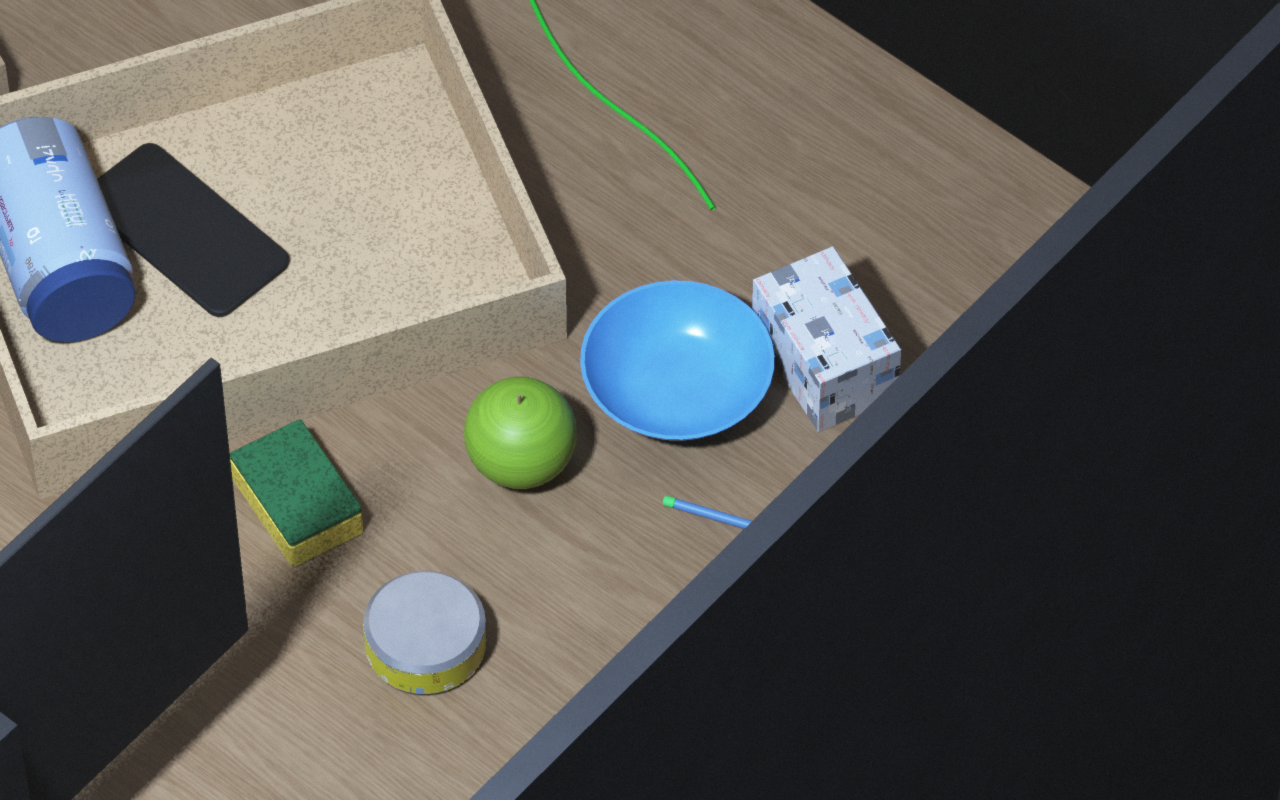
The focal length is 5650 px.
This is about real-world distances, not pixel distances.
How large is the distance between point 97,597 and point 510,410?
1.445ft

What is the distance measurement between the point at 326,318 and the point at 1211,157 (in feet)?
2.574

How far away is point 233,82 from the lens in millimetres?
4208

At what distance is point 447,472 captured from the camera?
13.241 ft

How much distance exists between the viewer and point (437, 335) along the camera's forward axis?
403.9 cm

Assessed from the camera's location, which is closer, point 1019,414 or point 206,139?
point 1019,414

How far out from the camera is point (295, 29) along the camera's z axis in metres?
4.184

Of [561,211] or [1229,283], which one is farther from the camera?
[561,211]

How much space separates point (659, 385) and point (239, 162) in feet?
1.218

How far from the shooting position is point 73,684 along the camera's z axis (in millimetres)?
3685

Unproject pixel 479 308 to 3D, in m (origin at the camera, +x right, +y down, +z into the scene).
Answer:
(-0.115, -0.065, 4.031)

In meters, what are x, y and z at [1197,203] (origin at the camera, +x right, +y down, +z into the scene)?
(0.359, -0.126, 3.633)

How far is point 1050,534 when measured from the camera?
377.3 centimetres

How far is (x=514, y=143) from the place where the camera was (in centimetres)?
420.4

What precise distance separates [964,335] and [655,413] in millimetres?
636

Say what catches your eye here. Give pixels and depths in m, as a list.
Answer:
- jar (59, 233): 4.047 m
- sponge (296, 492): 3.986 m

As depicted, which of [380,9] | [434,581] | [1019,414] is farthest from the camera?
[380,9]

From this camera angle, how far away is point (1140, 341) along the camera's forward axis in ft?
12.129
